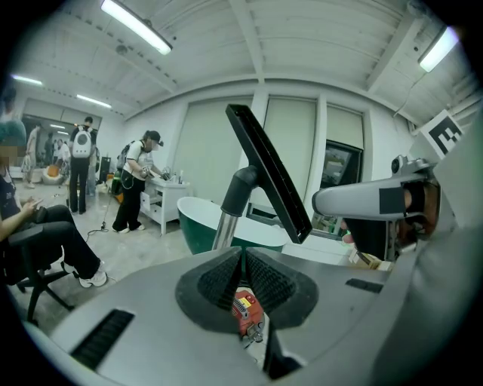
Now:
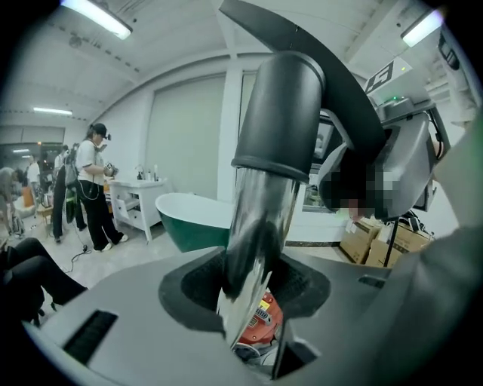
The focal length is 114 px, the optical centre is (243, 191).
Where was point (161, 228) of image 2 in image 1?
[176, 225]
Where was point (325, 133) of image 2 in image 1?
[345, 159]
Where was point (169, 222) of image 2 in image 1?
[185, 221]
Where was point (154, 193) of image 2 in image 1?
[176, 194]
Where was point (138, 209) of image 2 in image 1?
[159, 205]
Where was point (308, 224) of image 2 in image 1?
[315, 248]
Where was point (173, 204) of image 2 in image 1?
[191, 207]
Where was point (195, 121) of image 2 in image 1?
[221, 137]
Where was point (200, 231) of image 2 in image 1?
[210, 234]
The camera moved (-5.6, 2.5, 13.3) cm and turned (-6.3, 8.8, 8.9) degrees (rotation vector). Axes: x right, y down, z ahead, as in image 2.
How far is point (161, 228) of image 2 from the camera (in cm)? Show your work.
Match in image 1: (176, 225)
Lens distortion: too large to triangulate
Depth by eye: about 155.5 cm
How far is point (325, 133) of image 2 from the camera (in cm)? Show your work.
Match in image 1: (345, 159)
Lens distortion: too large to triangulate
Depth by eye: about 136.4 cm
